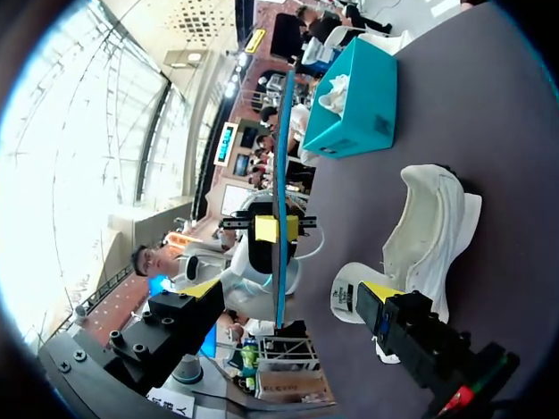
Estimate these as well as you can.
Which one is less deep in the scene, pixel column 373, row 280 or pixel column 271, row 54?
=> pixel column 373, row 280
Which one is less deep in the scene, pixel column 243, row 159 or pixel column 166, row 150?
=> pixel column 166, row 150
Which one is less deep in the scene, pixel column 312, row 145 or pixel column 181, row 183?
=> pixel column 312, row 145
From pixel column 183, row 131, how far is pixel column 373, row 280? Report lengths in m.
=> about 7.56 m
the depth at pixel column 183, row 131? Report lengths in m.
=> about 6.01 m
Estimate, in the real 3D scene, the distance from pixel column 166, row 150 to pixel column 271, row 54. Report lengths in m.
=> about 4.91 m
